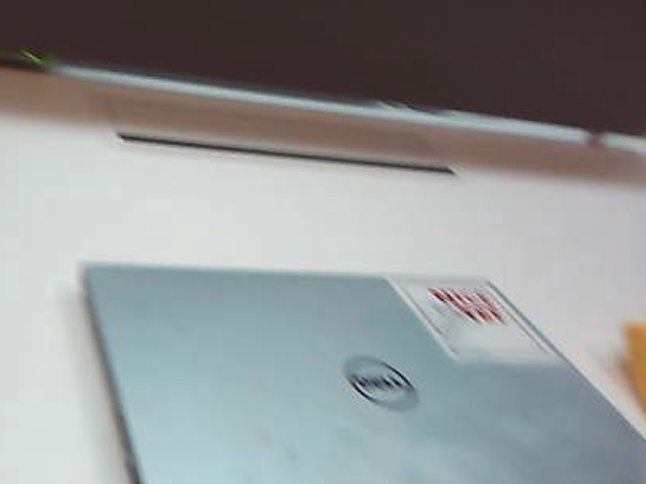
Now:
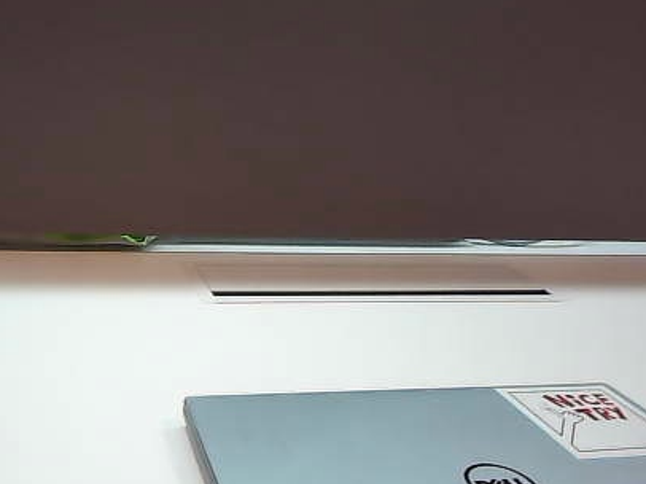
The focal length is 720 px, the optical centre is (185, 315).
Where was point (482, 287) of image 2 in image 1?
[391, 159]
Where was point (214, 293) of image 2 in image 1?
[120, 136]
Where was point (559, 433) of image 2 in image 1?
[439, 332]
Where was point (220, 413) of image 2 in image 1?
[118, 285]
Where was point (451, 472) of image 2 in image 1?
[334, 366]
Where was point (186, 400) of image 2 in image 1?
[83, 266]
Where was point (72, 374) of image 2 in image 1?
out of view
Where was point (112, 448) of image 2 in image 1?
[2, 313]
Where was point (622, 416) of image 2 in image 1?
[499, 317]
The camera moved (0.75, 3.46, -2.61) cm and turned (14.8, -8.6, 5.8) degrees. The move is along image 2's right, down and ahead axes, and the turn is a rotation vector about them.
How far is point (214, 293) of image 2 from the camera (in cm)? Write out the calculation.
Same point in image 1: (120, 136)
Lens distortion: small
Without the rotation = (120, 136) rotated by (-14.8, 8.6, -5.8) degrees = (221, 328)
Parallax in y = 328 - 293 = 35 px
Pixels from centre = 328 - 315 = 13 px
Depth = (focal length * move down - pixels from centre * move ahead) / parallax = (720 * 3.46 - 13 * (-2.61)) / 35 = (2491.2 - (-33.93)) / 35 = 2525.13 / 35 = 72.1 cm
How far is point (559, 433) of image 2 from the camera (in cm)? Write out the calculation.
Same point in image 1: (439, 332)
Lens distortion: small
Without the rotation = (439, 332) rotated by (-14.8, 8.6, -5.8) degrees = (592, 496)
Parallax in y = 496 - 433 = 63 px
Pixels from centre = 496 - 315 = 181 px
Depth = (focal length * move down - pixels from centre * move ahead) / parallax = (720 * 3.46 - 181 * (-2.61)) / 63 = (2491.2 - (-472.41)) / 63 = 2963.61 / 63 = 47.0 cm
